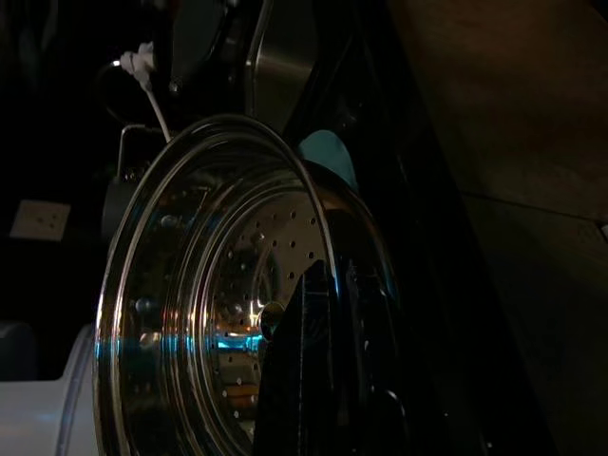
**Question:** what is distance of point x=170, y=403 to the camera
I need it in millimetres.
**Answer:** I'd estimate 198mm.

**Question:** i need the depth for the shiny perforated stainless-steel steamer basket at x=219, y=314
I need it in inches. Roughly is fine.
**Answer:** The camera is 8in from the shiny perforated stainless-steel steamer basket at x=219, y=314.

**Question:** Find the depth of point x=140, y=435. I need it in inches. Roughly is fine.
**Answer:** I'd say 7in.

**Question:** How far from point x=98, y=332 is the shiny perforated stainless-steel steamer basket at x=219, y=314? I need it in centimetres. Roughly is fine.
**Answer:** Around 6cm.

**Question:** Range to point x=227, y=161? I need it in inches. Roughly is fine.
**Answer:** Looks like 7in.

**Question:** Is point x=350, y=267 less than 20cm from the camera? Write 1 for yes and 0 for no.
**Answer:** 1

